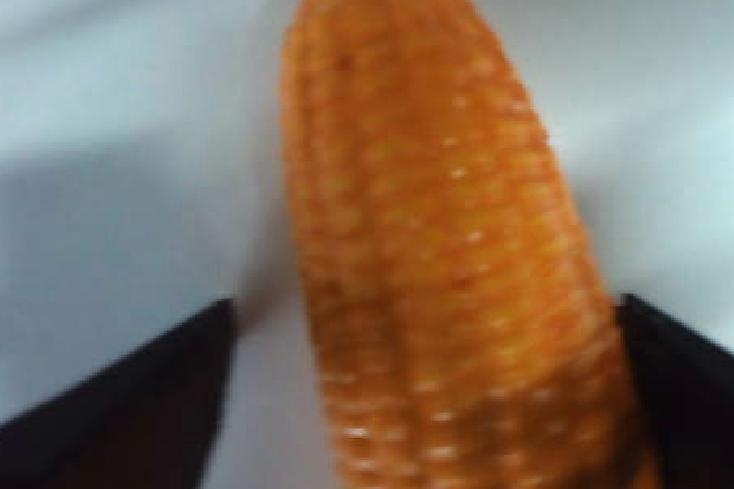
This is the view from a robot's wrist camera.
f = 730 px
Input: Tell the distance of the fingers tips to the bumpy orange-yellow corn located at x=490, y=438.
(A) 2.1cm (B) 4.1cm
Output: (B) 4.1cm
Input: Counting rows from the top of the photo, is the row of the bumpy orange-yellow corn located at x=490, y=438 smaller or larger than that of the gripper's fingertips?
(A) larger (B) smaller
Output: (A) larger
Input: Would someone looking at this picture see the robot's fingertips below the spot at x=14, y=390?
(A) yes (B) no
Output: (B) no
